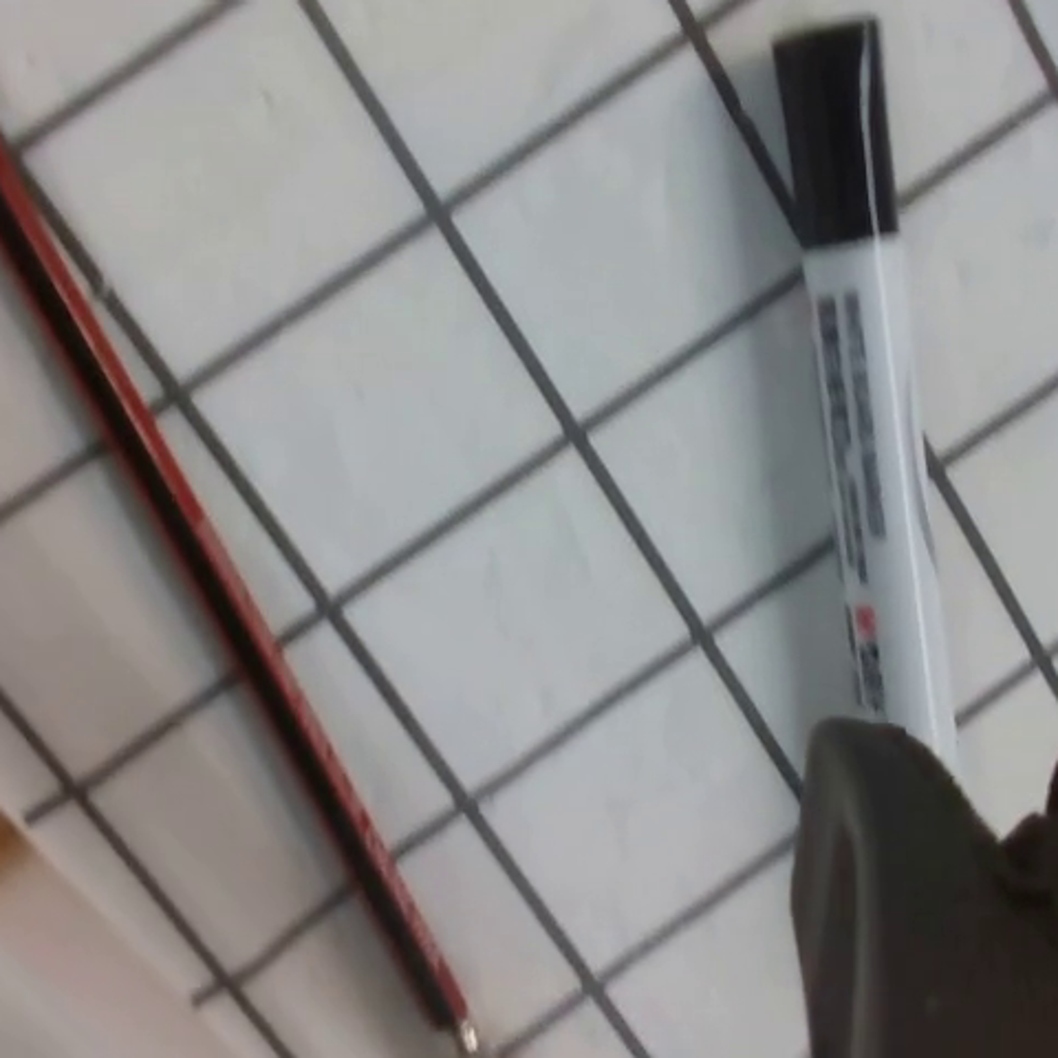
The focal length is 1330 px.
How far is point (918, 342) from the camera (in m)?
0.22
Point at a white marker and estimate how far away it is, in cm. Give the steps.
Location: (827, 67)
Opposite edges: (824, 403), (913, 393)
Size in the image = sqrt((913 - 824)^2 + (403 - 393)^2) = 90 px
Real size ≈ 1.3 cm
Distance from the camera = focal length * real size / size in the image = 1330 * 1.3 / 90 = 19.2 cm
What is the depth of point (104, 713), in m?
0.20
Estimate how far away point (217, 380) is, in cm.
20.1
